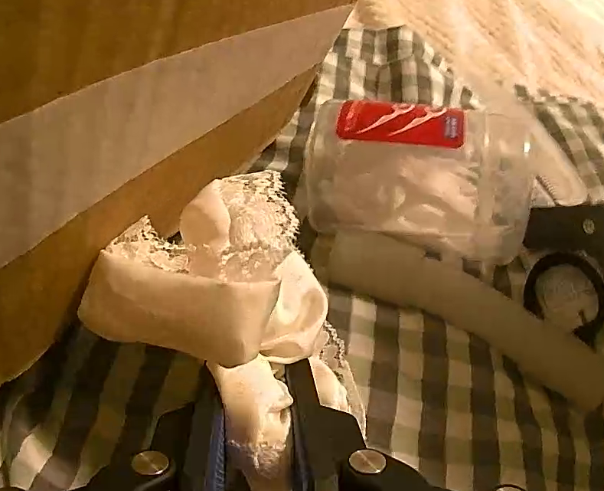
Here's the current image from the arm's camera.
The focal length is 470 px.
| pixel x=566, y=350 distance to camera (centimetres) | 16.3 |
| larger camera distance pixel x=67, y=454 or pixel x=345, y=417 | pixel x=67, y=454 |
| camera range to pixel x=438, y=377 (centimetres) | 15.4 |
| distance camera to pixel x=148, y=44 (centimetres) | 7.0 |
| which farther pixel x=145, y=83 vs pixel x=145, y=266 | pixel x=145, y=266 |
